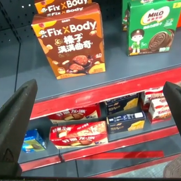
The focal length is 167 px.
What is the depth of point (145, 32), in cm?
40.6
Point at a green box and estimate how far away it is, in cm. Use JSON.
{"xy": [150, 25], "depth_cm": 39.0}
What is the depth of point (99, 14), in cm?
31.5
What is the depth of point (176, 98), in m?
0.106
